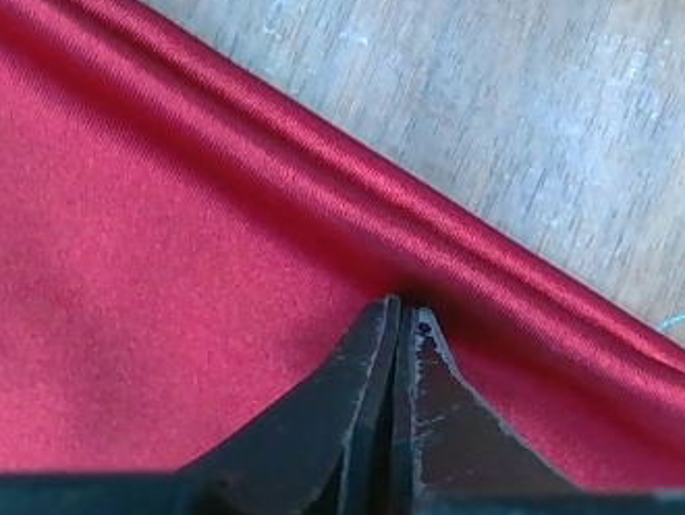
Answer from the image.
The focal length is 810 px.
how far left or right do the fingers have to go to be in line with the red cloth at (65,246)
Left 6.1 centimetres.
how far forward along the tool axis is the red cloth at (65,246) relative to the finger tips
~1.0 centimetres.
